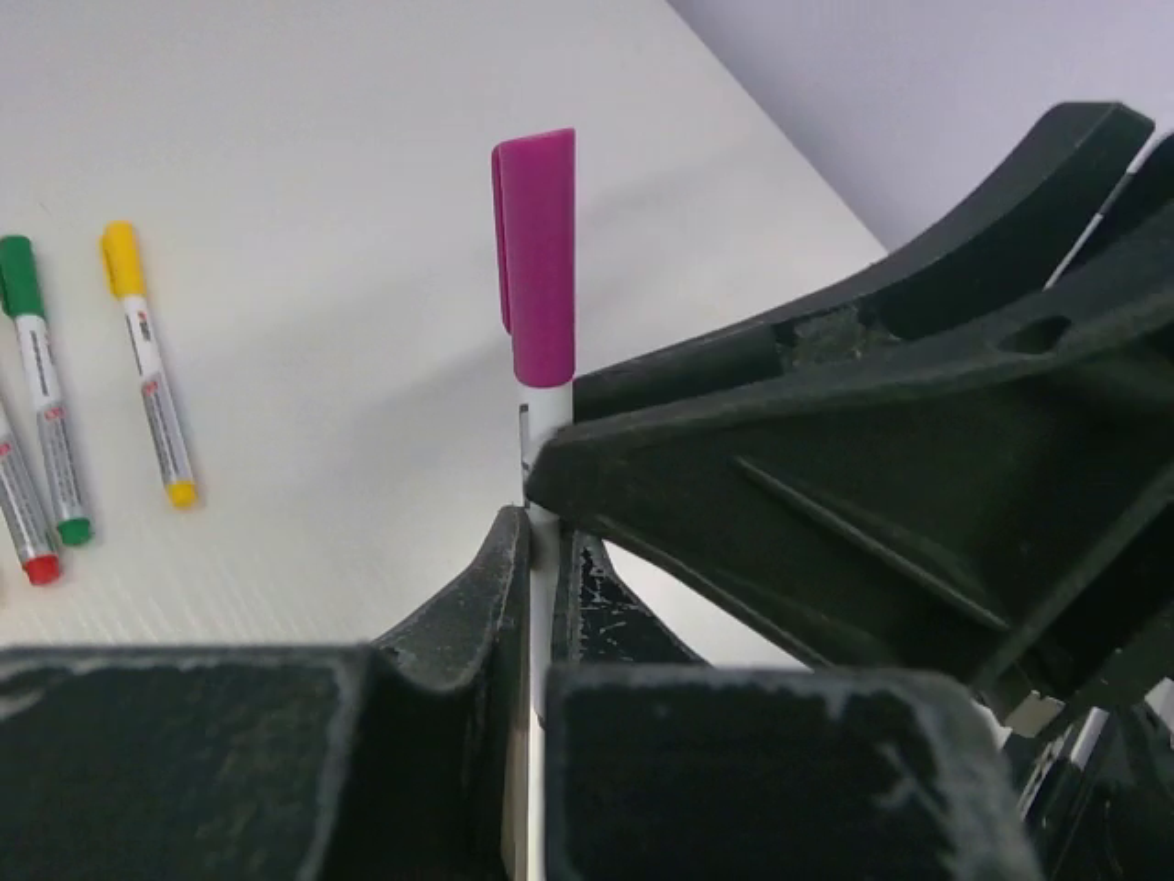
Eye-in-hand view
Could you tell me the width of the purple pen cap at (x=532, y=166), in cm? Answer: My estimate is 1.2 cm.
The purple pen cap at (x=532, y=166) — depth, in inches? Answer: Depth: 4.0 in.
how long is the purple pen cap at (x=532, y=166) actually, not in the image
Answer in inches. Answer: I'd guess 1.6 in.
